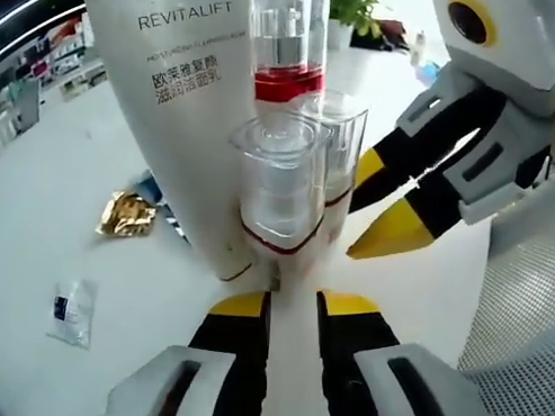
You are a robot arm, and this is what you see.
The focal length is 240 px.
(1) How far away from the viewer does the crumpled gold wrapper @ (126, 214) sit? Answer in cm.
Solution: Approx. 20.4 centimeters.
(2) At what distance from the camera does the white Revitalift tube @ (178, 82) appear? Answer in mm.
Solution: Approx. 57 millimeters.
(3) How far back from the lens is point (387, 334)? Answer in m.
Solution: Approx. 0.071 meters.
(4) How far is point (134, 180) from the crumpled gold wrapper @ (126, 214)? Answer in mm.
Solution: Approx. 57 millimeters.
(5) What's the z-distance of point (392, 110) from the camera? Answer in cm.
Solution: Approx. 35.5 centimeters.
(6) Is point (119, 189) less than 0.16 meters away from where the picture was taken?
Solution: No.
